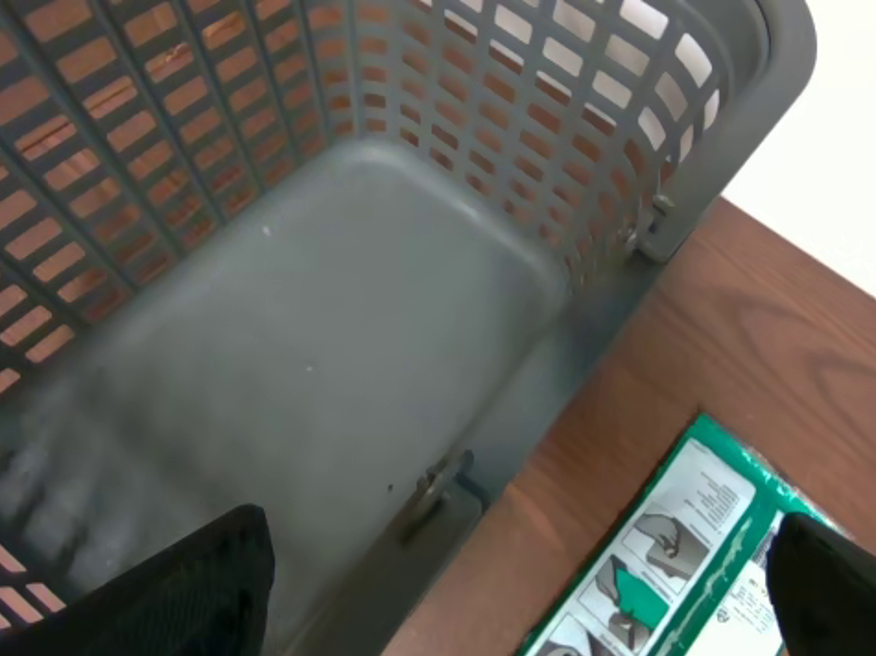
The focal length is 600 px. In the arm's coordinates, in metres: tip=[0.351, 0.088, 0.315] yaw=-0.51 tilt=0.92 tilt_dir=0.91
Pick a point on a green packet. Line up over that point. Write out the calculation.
Green packet: pixel (664, 601)
Where the gripper would land: (428, 600)
Offset right in the image ≈ 0.155 m
Offset up in the image ≈ 0.000 m
Image right, in the arm's axes = (cos(yaw), sin(yaw)) = (cos(-0.51), sin(-0.51)) = (0.873, -0.488)
Image up, in the arm's axes = (-sin(yaw), cos(yaw)) = (0.488, 0.873)
Move = offset right × image right + offset up × image up = 0.155 × (0.873, -0.488) + 0.000 × (0.488, 0.873) = (0.135, -0.076) m
Goal = tip + move = (0.351, 0.088) + (0.135, -0.076) = (0.486, 0.012) m
Length of the move = √(0.135² + (-0.076)²) = 0.155 m
Lined up before moving (within 0.02 m)? 0.155 ≥ 0.02, so no
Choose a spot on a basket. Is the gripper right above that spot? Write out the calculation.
Basket: pixel (493, 146)
Where the gripper would land: (428, 600)
Offset right in the image ≈ 0.019 m
Offset up in the image ≈ 0.276 m
Image right, in the arm's axes = (cos(yaw), sin(yaw)) = (cos(-0.51), sin(-0.51)) = (0.873, -0.488)
Image up, in the arm's axes = (-sin(yaw), cos(yaw)) = (0.488, 0.873)
Move = offset right × image right + offset up × image up = 0.019 × (0.873, -0.488) + 0.276 × (0.488, 0.873) = (0.151, 0.232) m
Goal = tip + move = (0.351, 0.088) + (0.151, 0.232) = (0.502, 0.320) m
Length of the move = √(0.151² + 0.232²) = 0.277 m
Lined up (within 0.02 m)? 0.277 ≥ 0.02, so no
